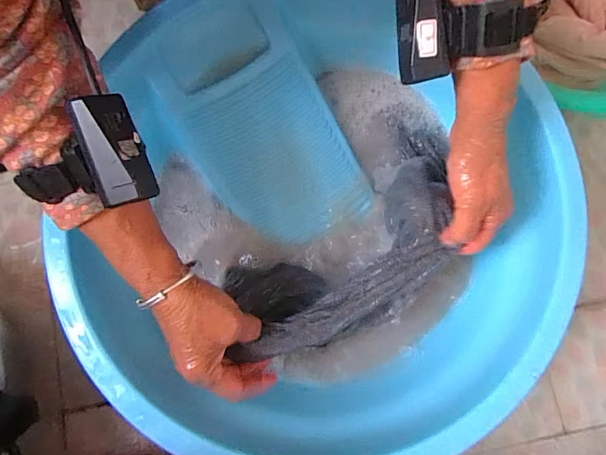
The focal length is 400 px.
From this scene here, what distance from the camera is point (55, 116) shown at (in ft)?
0.845

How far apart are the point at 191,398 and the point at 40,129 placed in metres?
0.271

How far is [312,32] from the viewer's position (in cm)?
45.5

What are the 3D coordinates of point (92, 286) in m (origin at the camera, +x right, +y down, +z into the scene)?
(-0.194, 0.054, 0.379)

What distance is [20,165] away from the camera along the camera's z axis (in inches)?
10.57

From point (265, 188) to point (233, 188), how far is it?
0.036 metres

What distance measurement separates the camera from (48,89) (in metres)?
0.252

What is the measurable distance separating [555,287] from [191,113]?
393mm

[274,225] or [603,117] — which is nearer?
[274,225]

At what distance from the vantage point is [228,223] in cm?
45.2

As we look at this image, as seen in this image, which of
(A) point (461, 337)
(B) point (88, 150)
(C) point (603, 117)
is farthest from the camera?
(C) point (603, 117)

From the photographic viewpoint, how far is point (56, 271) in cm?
36.2

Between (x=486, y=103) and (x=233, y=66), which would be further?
(x=233, y=66)

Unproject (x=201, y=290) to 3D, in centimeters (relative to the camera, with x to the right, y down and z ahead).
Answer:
(-8.1, 5.0, 32.5)

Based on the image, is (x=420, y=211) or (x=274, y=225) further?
(x=274, y=225)

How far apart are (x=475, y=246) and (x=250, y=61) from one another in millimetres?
297

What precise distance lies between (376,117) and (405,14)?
0.606 feet

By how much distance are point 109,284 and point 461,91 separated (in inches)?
14.50

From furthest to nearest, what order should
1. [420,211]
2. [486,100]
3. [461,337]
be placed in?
[461,337]
[420,211]
[486,100]

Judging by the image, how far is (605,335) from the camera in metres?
0.516

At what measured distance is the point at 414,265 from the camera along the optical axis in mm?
368

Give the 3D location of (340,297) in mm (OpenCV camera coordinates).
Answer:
(37, 67, 387)

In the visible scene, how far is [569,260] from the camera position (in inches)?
14.15
